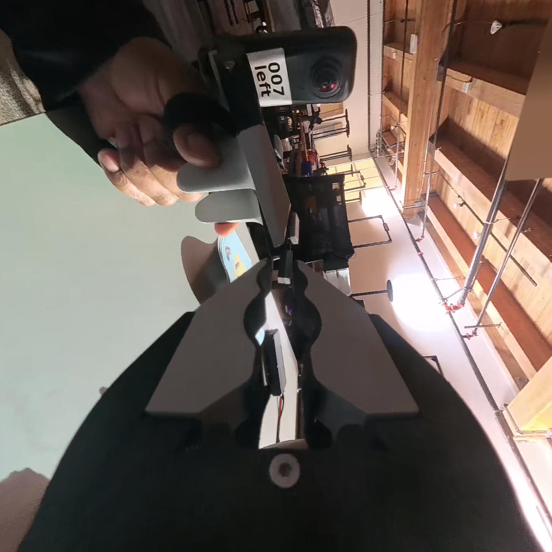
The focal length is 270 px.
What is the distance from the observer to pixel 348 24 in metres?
5.091

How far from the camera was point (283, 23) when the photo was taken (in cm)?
124.3

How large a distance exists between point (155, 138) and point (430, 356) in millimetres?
3727

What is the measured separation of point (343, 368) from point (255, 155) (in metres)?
0.116

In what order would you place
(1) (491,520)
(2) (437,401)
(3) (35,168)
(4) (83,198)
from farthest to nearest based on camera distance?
(4) (83,198) → (3) (35,168) → (2) (437,401) → (1) (491,520)

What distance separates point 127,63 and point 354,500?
0.767 ft

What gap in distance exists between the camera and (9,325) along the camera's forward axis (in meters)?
0.140

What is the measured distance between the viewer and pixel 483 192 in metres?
3.764

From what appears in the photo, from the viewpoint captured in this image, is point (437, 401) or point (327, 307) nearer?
point (437, 401)

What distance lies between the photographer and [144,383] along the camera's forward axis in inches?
2.76

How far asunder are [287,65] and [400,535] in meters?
0.258

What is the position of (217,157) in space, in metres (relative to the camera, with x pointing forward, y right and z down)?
(0.154, -0.032, -0.066)

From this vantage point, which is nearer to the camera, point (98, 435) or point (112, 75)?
point (98, 435)

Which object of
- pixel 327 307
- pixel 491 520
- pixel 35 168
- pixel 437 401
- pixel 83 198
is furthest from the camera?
pixel 83 198

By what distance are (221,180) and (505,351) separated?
16.273 feet

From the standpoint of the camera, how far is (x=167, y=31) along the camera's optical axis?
143.3 centimetres

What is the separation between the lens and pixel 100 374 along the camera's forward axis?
0.600 feet

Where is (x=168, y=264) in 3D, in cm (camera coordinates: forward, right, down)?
(27.3, -10.6, -1.1)

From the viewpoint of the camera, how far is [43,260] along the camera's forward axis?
161 mm

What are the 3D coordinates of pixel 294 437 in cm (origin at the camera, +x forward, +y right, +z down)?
(67.2, 4.9, 42.3)

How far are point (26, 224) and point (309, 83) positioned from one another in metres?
0.212

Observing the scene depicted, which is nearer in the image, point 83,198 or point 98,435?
point 98,435

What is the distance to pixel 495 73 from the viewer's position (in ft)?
11.598
